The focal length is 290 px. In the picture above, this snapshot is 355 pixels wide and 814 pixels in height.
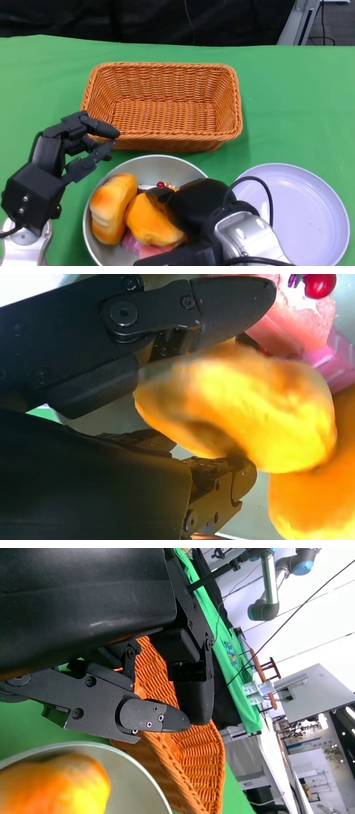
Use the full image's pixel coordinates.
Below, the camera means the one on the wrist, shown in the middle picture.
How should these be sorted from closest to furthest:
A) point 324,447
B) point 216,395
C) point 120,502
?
point 120,502, point 216,395, point 324,447

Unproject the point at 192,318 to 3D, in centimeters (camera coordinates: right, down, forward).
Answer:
(0.4, -2.6, 8.3)

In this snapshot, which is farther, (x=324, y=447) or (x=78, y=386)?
(x=324, y=447)

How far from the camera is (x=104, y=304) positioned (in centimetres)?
7.7

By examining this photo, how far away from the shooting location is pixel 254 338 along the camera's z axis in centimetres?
15.2

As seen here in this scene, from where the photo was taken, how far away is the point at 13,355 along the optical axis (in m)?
0.068

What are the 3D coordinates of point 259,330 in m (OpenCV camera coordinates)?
(0.043, -0.040, 0.145)

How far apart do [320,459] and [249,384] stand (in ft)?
0.209

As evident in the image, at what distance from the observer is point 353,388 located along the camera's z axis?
0.163m

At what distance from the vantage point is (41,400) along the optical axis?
7.3 centimetres

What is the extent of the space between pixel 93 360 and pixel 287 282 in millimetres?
97

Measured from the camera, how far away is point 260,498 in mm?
201

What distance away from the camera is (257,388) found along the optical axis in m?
0.118

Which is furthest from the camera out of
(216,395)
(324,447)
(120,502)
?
(324,447)

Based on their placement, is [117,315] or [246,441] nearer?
[117,315]

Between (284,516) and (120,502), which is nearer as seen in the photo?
(120,502)

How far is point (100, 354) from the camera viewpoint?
75mm

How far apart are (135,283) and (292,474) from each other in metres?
0.133

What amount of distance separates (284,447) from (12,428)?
0.375 feet

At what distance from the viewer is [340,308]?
0.163 m

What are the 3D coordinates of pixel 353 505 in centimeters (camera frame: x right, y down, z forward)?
(8.2, 4.6, 12.7)

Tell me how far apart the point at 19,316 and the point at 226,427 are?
86mm

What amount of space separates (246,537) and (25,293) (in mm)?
237
